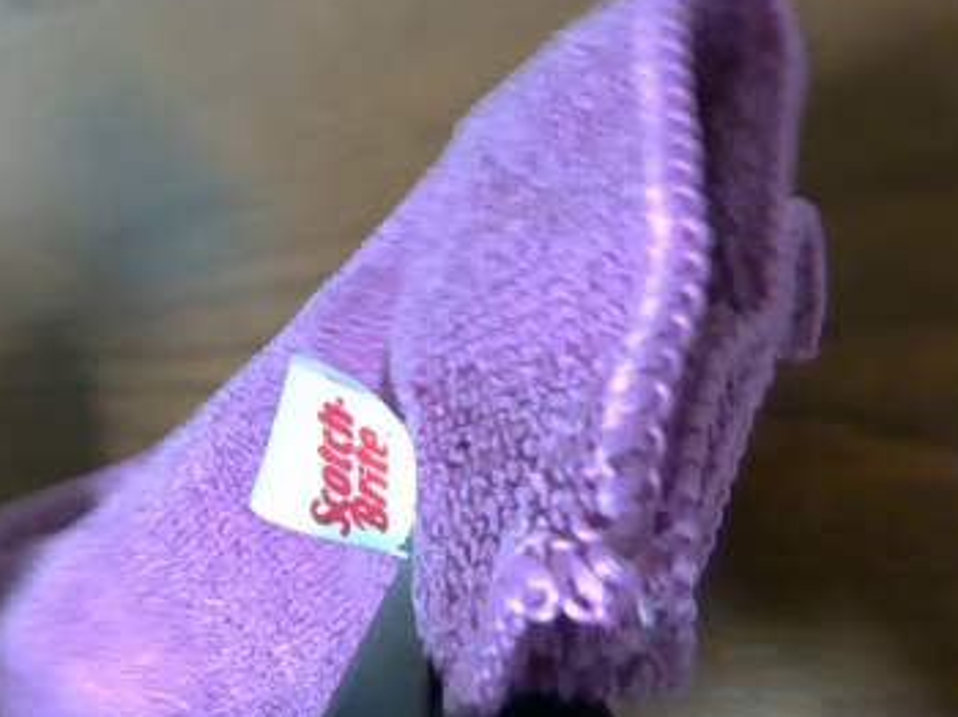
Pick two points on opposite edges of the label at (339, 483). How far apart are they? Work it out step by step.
Real size: about 2.7 cm
Edge pixels: (325, 536), (367, 389)
Apparent size = sqrt((367 - 325)^2 + (536 - 389)^2) = 153 px
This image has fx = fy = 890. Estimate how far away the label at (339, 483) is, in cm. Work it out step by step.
Depth = focal length * real size / apparent size = 890 * 2.7 / 153 = 15.7 cm
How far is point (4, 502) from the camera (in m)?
0.266
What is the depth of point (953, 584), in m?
0.128
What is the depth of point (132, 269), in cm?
27.0
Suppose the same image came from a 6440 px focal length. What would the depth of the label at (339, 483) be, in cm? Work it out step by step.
Depth = focal length * real size / apparent size = 6440 * 2.7 / 153 = 113.6 cm
